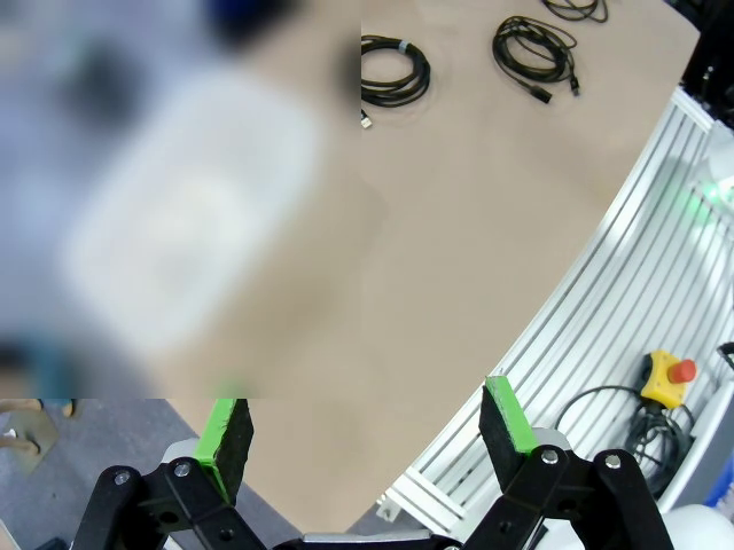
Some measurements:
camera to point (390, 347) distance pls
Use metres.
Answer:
0.495
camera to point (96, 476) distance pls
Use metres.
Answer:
1.334
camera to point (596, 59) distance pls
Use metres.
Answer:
0.558
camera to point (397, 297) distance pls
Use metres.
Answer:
0.506
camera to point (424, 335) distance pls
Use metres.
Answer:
0.494
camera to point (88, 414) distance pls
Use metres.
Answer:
1.390
